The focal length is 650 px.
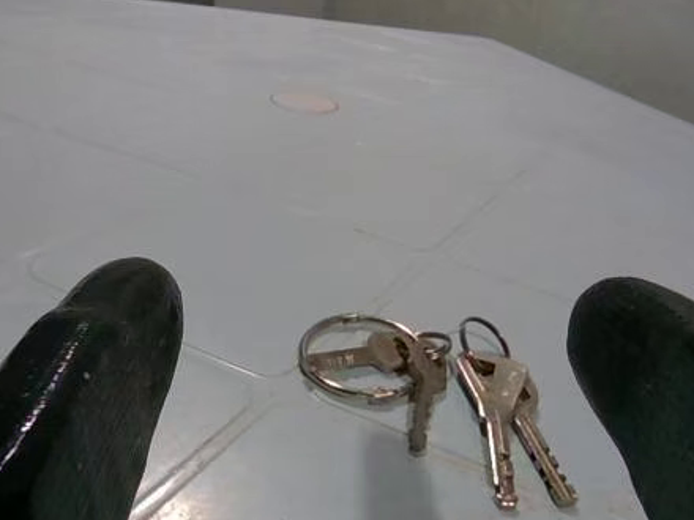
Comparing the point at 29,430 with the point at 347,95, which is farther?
the point at 347,95

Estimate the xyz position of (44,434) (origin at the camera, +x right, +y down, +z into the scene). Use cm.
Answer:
(-2.9, 1.7, 6.1)

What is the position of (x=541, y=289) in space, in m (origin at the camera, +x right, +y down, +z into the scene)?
(0.084, 0.012, 0.282)

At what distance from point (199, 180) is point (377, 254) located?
106mm

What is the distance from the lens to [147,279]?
9.4 centimetres

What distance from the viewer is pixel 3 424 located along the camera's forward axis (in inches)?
2.39

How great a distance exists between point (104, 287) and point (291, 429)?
111 millimetres

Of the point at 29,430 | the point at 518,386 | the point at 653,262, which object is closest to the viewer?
the point at 29,430

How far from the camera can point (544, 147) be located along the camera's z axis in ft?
1.566

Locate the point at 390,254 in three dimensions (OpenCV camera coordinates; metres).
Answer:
(0.019, -0.003, 0.289)

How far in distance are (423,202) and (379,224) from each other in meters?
0.044

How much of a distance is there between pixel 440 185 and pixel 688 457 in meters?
0.307

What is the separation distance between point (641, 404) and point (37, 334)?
76mm

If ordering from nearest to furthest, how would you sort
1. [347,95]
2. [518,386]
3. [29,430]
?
[29,430], [518,386], [347,95]

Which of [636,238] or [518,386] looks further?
[636,238]

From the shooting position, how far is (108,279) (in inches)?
3.58

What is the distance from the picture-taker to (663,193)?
426mm

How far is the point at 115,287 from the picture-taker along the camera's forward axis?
0.290 feet

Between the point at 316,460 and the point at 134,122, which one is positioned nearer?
the point at 316,460

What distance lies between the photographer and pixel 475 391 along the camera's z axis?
0.694 feet

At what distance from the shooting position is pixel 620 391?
91mm

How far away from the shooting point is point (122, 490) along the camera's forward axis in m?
0.079

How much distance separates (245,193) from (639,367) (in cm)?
26.0
